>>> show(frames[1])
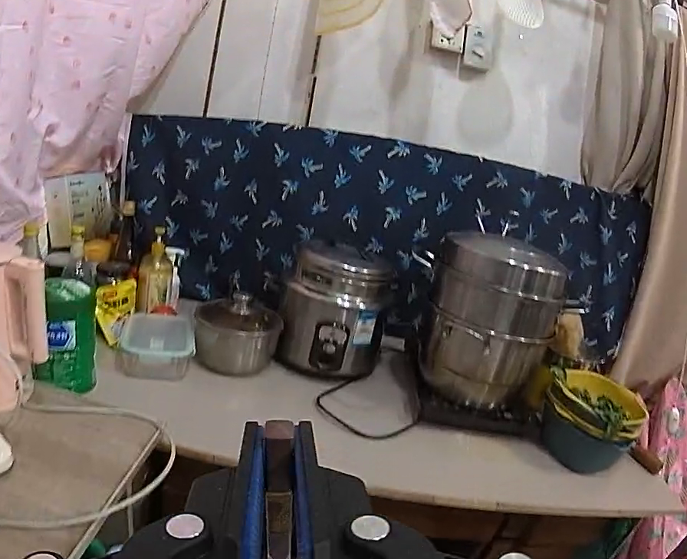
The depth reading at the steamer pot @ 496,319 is 0.855 meters.
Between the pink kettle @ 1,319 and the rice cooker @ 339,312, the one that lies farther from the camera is the rice cooker.
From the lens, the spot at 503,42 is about 1.171 meters away.
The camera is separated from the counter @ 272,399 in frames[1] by 0.874 meters.
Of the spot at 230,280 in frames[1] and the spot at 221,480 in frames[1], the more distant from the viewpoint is the spot at 230,280 in frames[1].
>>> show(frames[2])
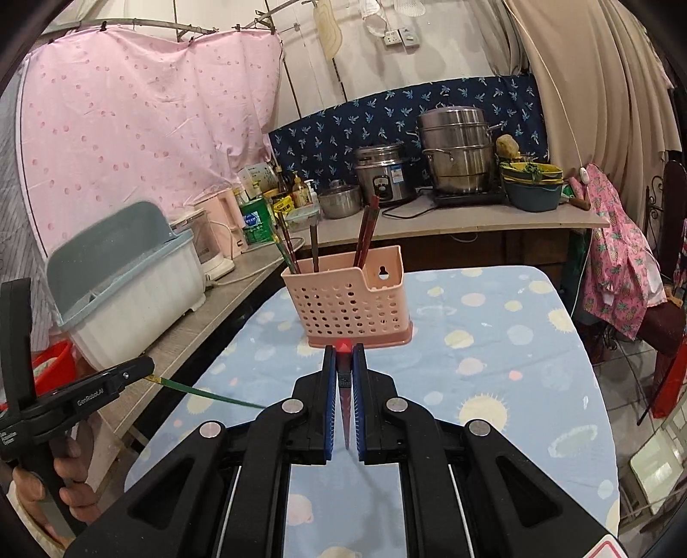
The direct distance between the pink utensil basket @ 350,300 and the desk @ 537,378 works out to 0.295 meters.
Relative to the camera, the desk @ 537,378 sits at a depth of 0.271 meters.
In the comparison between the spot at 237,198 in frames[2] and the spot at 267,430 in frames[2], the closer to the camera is the spot at 267,430 in frames[2].
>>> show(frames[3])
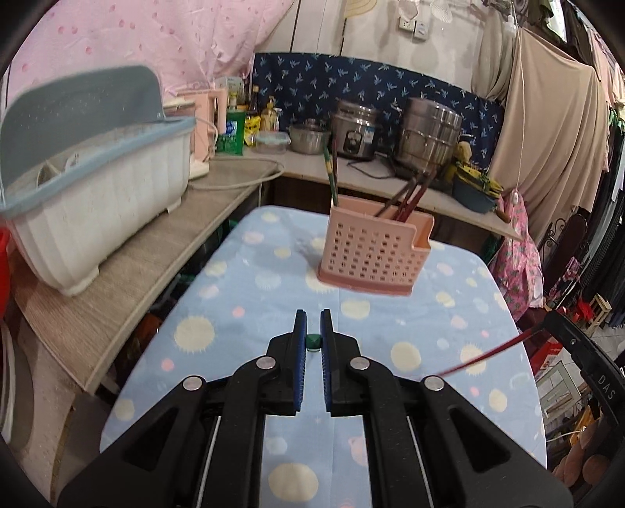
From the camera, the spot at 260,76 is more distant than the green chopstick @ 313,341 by 0.947 meters.
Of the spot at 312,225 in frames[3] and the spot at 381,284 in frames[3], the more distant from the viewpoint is the spot at 312,225 in frames[3].
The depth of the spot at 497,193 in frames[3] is 0.761 meters.
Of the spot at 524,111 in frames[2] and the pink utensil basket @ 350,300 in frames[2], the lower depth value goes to the pink utensil basket @ 350,300 in frames[2].
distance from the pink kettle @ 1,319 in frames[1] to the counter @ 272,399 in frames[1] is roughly 0.514 meters
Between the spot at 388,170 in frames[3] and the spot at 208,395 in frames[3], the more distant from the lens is the spot at 388,170 in frames[3].
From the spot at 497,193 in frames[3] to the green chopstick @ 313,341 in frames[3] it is 1.043 meters.
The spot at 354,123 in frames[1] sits 1.229 meters from the camera.
